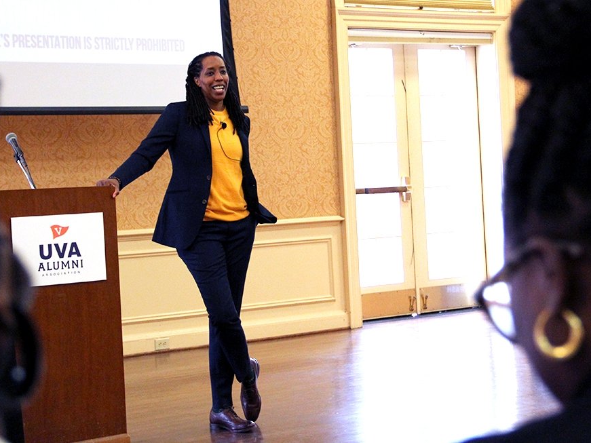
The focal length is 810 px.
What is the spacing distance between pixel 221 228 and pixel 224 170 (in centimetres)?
24

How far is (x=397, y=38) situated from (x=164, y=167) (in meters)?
2.13

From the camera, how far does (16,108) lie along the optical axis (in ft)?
15.6

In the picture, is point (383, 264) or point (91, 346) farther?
point (383, 264)

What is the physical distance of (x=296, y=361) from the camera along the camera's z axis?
478 cm

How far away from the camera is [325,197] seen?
5934 millimetres

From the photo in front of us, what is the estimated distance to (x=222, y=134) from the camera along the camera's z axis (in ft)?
10.8

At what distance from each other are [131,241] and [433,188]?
100 inches

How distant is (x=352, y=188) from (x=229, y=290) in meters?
2.92

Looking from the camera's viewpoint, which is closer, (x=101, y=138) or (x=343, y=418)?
(x=343, y=418)

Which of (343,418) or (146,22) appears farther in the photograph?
(146,22)

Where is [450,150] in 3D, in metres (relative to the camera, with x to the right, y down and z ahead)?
(1.25, -0.57, 6.62)

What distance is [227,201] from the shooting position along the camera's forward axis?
322cm

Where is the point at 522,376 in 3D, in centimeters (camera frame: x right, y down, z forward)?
(115, 78, 417)

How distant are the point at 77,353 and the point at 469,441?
2487 millimetres

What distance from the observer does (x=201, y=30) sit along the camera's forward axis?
523 cm

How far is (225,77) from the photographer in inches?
129

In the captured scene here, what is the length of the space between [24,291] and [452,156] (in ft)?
20.8

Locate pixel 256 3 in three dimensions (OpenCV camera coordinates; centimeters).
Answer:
(-28, -153, 566)

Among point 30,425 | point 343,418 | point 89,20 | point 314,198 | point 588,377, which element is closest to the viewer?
point 588,377

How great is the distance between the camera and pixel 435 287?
653 centimetres

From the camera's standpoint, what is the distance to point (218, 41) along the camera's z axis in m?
5.28

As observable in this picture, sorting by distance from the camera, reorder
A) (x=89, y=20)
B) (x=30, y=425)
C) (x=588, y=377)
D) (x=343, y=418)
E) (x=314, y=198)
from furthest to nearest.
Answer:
(x=314, y=198) > (x=89, y=20) > (x=343, y=418) > (x=30, y=425) > (x=588, y=377)
